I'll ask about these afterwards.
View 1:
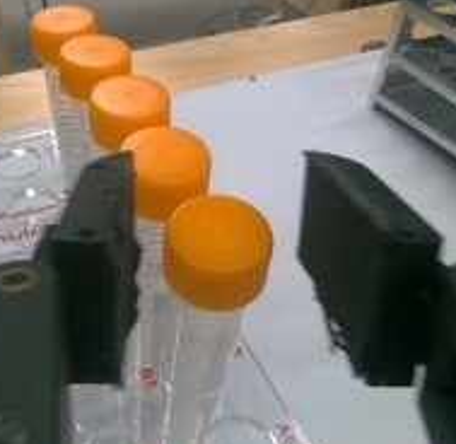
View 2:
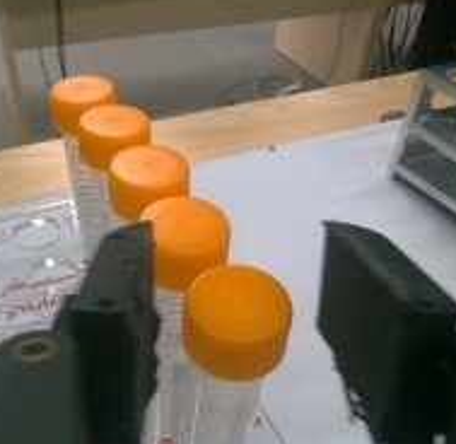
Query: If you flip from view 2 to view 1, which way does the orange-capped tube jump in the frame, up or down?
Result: up
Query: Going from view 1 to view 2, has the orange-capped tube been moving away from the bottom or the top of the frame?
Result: the top
